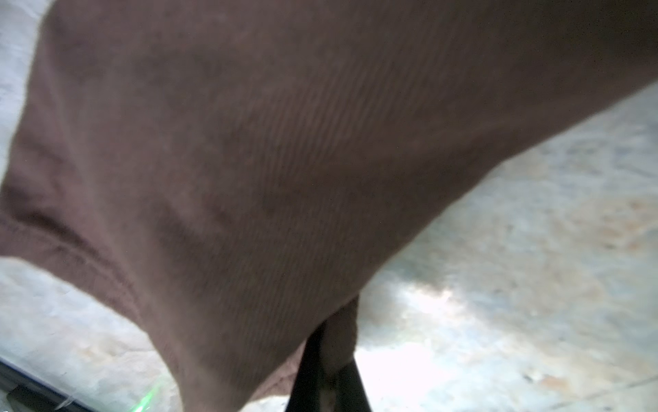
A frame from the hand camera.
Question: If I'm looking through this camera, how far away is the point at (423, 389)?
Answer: 0.099 m

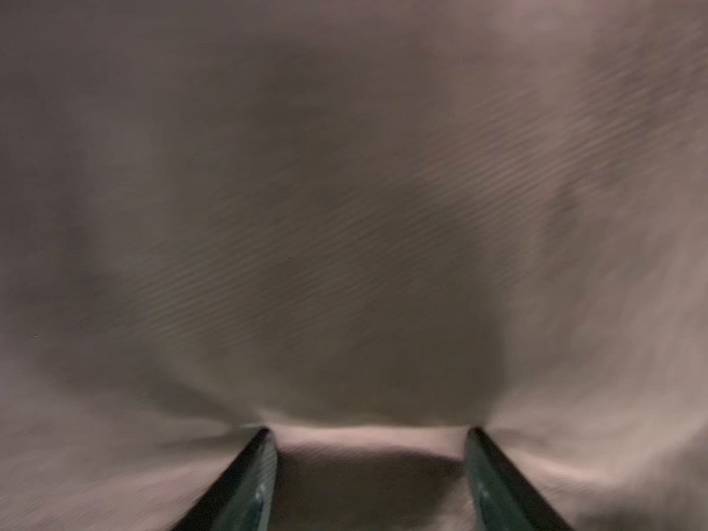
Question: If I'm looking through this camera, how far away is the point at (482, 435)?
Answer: 0.086 m

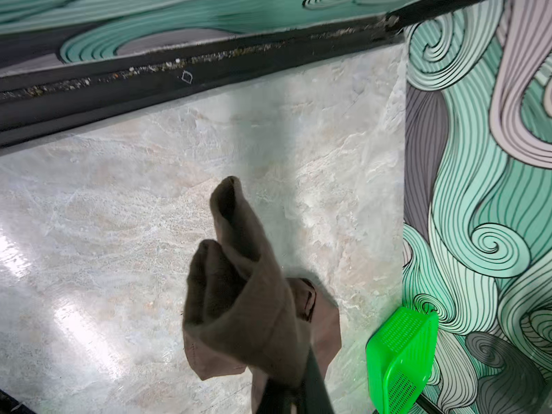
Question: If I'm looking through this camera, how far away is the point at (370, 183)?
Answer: 0.488 m

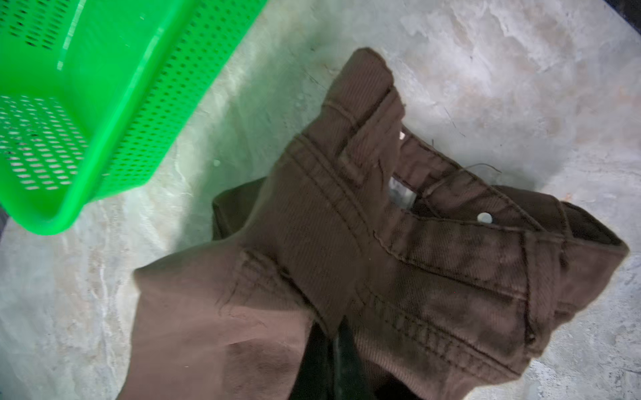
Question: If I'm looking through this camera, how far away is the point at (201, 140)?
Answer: 0.261 m

